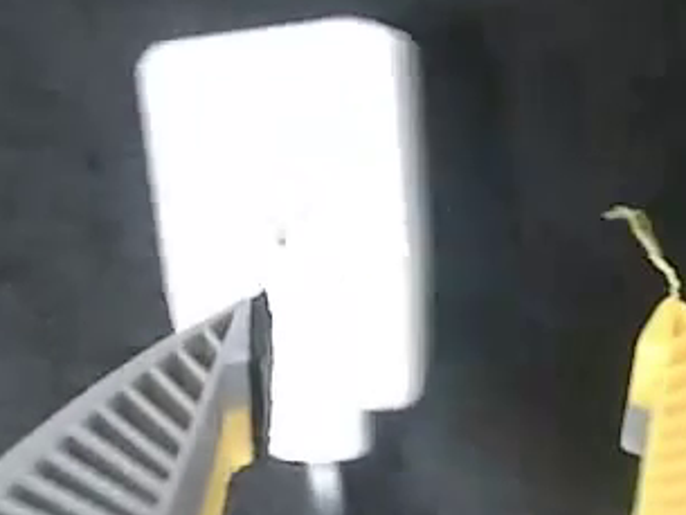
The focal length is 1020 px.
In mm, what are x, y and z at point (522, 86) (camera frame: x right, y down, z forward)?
(25, -24, 140)

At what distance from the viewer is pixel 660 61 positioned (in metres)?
0.137

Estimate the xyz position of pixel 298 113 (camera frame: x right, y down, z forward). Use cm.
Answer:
(-0.5, -1.7, 12.3)

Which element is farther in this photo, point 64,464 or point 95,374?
point 95,374

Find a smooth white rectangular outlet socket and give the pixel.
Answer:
(286, 208)

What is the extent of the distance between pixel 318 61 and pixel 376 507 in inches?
2.79

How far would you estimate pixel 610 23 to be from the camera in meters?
0.137

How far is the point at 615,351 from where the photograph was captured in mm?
147

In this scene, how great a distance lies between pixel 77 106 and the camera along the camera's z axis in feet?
0.489

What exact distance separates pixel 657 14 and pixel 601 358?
4.8cm

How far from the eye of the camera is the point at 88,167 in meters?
0.151

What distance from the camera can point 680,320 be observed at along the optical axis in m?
0.122

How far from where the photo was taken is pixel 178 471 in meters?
0.098

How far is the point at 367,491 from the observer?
0.157m

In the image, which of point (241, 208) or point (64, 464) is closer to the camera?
point (64, 464)

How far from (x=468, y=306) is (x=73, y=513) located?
0.072 m

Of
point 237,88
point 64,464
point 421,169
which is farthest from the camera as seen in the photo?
point 421,169
